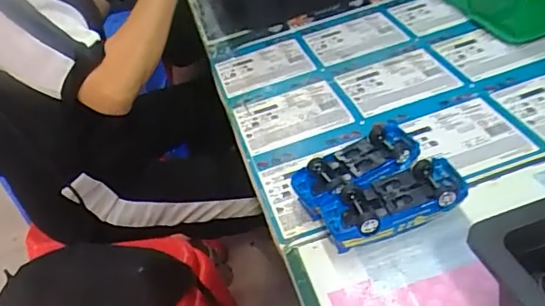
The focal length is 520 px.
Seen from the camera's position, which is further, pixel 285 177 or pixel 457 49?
pixel 457 49

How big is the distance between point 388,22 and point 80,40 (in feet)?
1.710

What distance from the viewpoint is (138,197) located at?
940 millimetres

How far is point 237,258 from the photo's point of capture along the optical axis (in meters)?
1.451

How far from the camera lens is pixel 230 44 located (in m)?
0.932

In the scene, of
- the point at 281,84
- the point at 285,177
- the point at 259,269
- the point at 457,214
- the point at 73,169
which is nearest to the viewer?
the point at 457,214

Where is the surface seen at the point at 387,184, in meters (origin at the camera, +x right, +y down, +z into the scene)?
(0.112, 0.030, 0.507)

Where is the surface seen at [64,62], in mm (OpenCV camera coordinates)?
(-296, -128, 735)

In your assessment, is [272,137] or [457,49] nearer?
[272,137]

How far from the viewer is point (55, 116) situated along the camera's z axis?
0.808m

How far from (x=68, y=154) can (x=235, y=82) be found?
0.299 m

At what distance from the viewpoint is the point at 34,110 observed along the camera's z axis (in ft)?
2.673

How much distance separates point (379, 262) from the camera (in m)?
0.477

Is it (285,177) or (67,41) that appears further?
(67,41)

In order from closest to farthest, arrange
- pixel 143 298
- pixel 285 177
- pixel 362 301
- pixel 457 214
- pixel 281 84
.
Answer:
pixel 362 301
pixel 457 214
pixel 285 177
pixel 143 298
pixel 281 84

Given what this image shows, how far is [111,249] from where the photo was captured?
0.732 meters

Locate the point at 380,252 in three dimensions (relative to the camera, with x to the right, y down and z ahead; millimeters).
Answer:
(102, 93, 486)

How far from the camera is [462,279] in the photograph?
448 millimetres

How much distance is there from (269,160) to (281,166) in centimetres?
1.8

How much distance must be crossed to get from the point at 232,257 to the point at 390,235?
1.019 meters

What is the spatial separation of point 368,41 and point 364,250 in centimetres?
49.2

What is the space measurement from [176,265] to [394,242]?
0.363 meters

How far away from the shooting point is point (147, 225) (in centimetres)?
93.6
